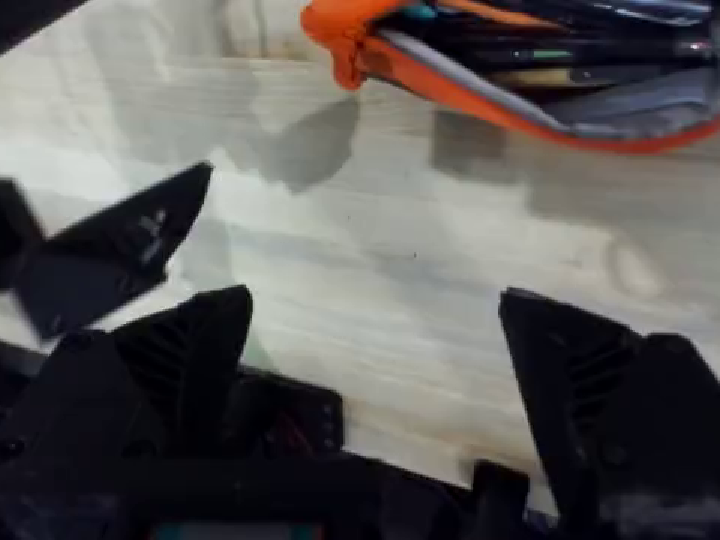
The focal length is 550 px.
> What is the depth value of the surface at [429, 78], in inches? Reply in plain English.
The surface at [429, 78] has a depth from the camera of 10.6 inches.
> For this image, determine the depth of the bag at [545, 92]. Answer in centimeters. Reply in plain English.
The z-distance from the camera to the bag at [545, 92] is 30.1 centimeters.
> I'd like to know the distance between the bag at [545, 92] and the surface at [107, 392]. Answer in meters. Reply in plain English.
Between the bag at [545, 92] and the surface at [107, 392], the distance is 0.265 meters.
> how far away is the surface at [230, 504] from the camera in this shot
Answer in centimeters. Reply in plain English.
In this image, the depth of the surface at [230, 504] is roughly 11.3 centimeters.
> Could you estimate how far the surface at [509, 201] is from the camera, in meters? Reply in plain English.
From the viewpoint of this photo, the surface at [509, 201] is 0.369 meters away.
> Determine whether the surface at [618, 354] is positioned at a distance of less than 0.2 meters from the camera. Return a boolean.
True
